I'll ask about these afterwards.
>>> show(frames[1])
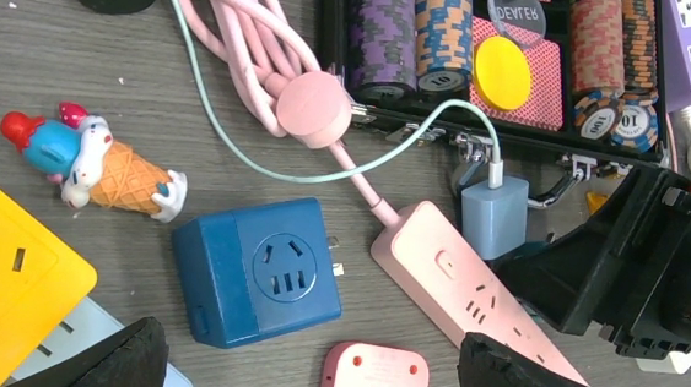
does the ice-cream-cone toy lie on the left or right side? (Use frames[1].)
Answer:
Left
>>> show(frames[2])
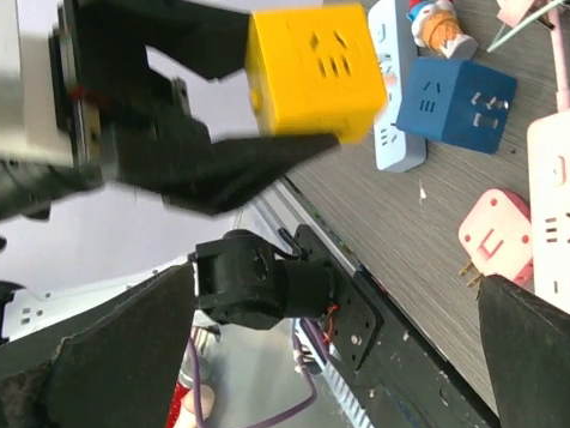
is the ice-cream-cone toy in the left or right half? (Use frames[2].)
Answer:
Right
